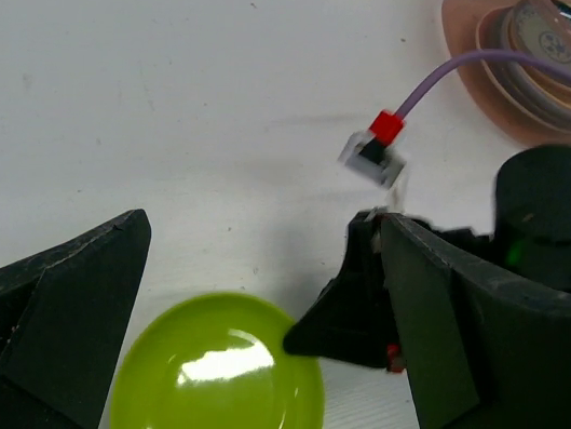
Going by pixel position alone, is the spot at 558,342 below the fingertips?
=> yes
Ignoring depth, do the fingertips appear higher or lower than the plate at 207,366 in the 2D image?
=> higher
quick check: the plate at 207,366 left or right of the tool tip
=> left
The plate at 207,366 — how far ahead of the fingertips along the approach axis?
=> 0.8 centimeters
